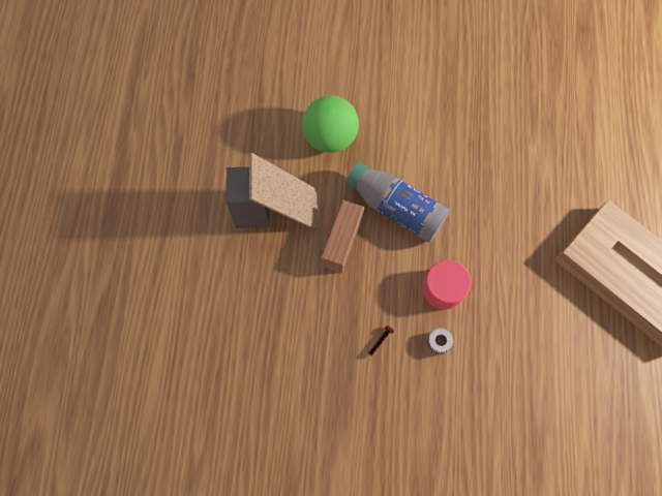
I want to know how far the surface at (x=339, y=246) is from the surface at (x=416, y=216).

92 mm

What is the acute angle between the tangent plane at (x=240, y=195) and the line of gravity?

89 deg

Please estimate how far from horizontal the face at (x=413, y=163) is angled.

0 deg

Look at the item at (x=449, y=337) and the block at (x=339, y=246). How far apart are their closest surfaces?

121 mm

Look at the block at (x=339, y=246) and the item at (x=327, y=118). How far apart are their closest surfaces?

62 mm

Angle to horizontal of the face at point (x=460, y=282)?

0 deg

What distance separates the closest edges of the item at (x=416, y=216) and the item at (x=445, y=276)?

27 mm

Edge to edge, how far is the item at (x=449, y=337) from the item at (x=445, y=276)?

25 mm

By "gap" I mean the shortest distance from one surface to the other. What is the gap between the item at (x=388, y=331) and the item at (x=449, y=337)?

38 mm

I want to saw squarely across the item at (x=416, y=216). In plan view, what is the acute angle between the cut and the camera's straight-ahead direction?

34 deg

